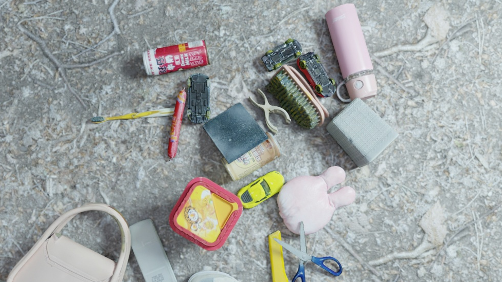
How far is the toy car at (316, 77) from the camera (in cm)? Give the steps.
Opposite edges: (303, 54), (330, 96)
True size ≈ 10.6 cm
Size in pixels = √((330 - 303)² + (96 - 54)²) = 50 px
Focal length ≈ 470 px
Distance from the camera = focal length × true size / size in pixels = 470 × 10.6 / 50 = 99.6 cm
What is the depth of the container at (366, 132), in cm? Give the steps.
Opposite edges: (340, 111), (381, 152)
True size ≈ 12.0 cm
Size in pixels = √((381 - 340)² + (152 - 111)²) = 58 px
Distance from the camera = focal length × true size / size in pixels = 470 × 12.0 / 58 = 97.2 cm
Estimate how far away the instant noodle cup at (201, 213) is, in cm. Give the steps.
Opposite edges: (221, 187), (189, 240)
True size ≈ 12.2 cm
Size in pixels = √((221 - 189)² + (240 - 187)²) = 62 px
Distance from the camera = focal length × true size / size in pixels = 470 × 12.2 / 62 = 92.5 cm
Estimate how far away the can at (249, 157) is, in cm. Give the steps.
Opposite edges: (227, 171), (277, 142)
True size ≈ 11.9 cm
Size in pixels = √((277 - 227)² + (171 - 142)²) = 58 px
Distance from the camera = focal length × true size / size in pixels = 470 × 11.9 / 58 = 96.4 cm
